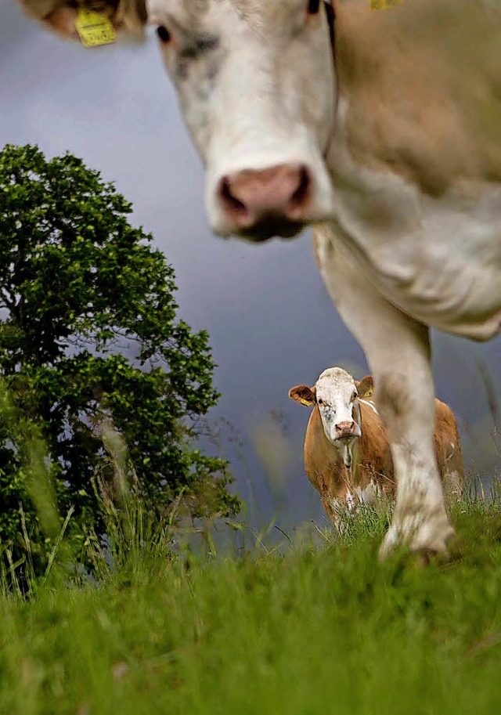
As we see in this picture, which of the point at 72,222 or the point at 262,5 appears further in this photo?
the point at 72,222

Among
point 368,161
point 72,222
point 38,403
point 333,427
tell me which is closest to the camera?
point 368,161

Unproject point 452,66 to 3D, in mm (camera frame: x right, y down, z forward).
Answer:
(985, -1423, 4230)

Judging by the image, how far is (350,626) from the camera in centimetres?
261

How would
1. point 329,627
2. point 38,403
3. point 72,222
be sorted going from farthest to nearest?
point 72,222, point 38,403, point 329,627

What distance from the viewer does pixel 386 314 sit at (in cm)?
449

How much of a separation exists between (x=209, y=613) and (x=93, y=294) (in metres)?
13.2

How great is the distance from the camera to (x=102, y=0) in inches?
179

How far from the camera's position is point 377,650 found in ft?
7.32

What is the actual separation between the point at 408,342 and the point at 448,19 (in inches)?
63.7

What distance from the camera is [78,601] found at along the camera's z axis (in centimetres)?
358

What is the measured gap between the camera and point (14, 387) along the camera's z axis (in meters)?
14.6

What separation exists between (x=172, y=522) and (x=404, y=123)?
7.49 feet

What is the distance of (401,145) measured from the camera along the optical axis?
4090mm

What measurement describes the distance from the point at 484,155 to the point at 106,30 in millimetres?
2074

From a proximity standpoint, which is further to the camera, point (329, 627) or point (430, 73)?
point (430, 73)

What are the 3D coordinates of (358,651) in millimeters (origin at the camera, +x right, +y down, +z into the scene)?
(290, 788, 2318)

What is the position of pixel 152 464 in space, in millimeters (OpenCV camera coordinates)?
(-1707, 1863, 15039)

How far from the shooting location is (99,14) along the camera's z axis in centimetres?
459

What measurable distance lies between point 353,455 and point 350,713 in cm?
861

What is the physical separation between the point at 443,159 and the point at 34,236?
13101mm

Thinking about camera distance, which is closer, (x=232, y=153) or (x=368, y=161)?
(x=232, y=153)

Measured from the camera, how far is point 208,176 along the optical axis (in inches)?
134
